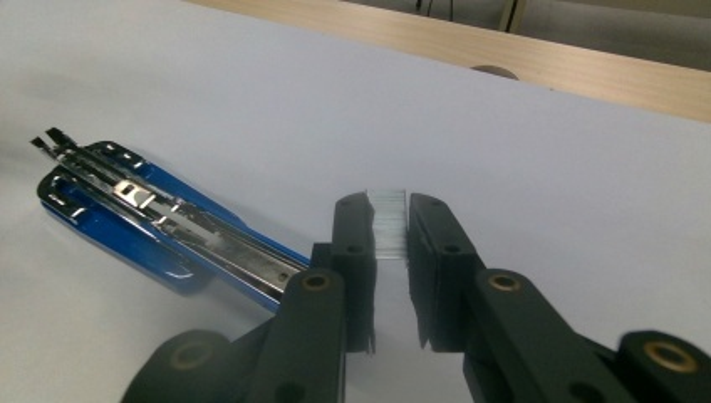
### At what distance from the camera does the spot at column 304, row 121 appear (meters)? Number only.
0.263

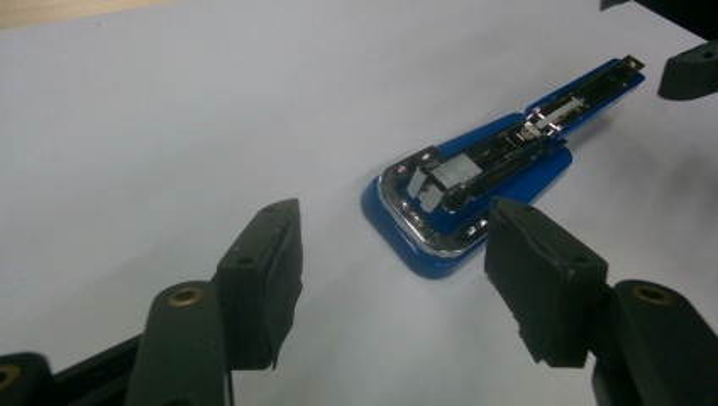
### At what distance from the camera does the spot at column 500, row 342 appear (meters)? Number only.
0.156

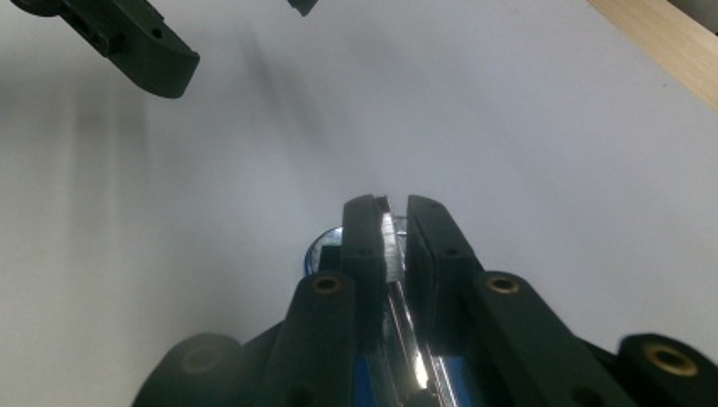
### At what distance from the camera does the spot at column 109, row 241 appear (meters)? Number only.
0.174

